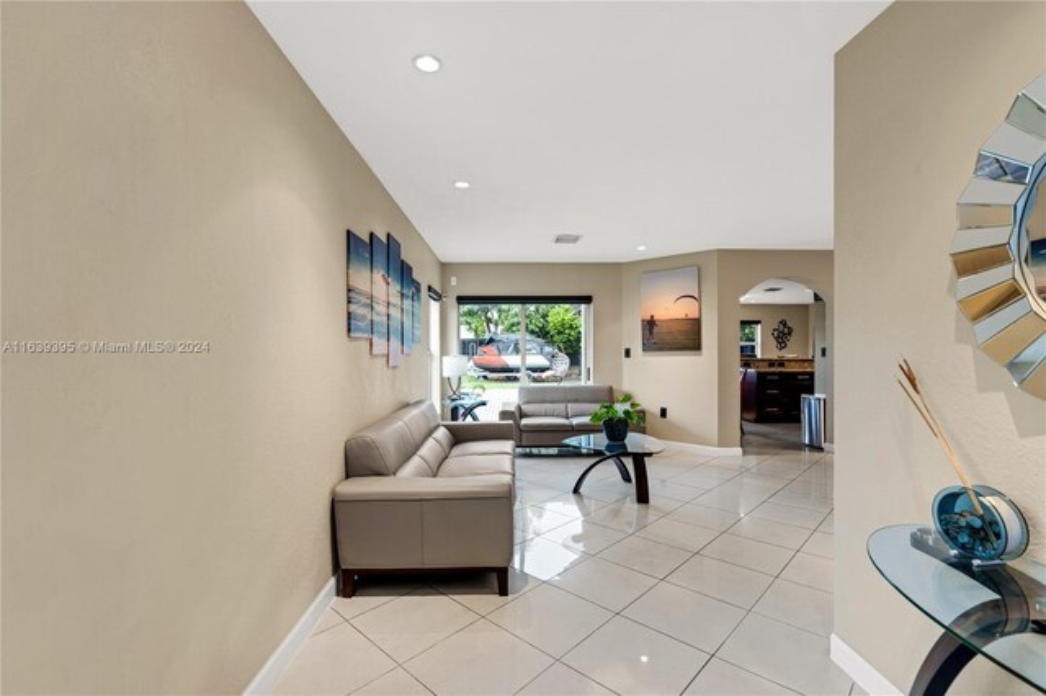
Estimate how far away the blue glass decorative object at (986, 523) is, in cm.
119.6
